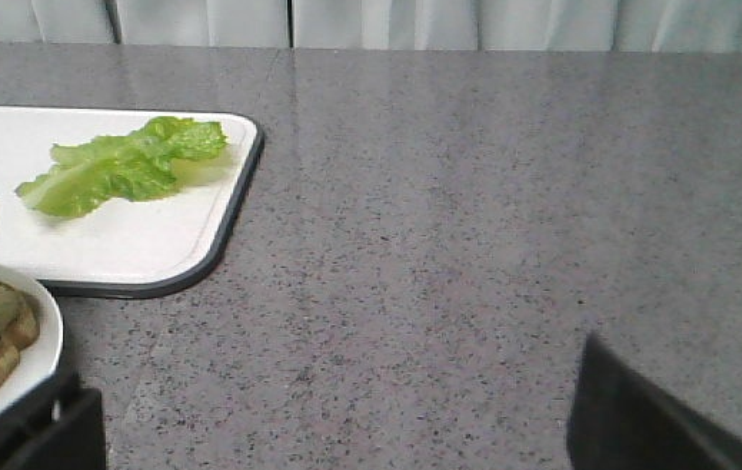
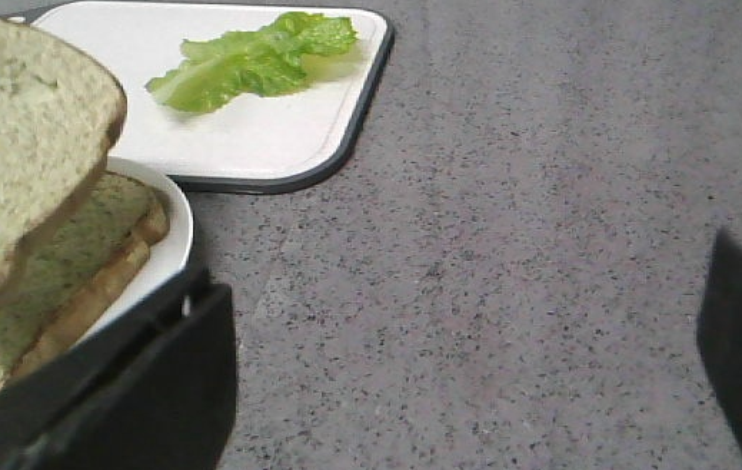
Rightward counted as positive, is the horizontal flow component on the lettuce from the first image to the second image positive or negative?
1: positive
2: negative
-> 1
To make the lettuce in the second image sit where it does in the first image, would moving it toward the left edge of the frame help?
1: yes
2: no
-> 1
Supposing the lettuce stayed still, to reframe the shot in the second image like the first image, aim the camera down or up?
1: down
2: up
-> 2
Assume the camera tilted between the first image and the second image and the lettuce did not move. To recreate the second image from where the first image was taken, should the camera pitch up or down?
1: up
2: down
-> 2
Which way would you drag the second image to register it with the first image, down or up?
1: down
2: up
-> 1
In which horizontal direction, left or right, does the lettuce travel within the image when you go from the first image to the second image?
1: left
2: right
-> 2
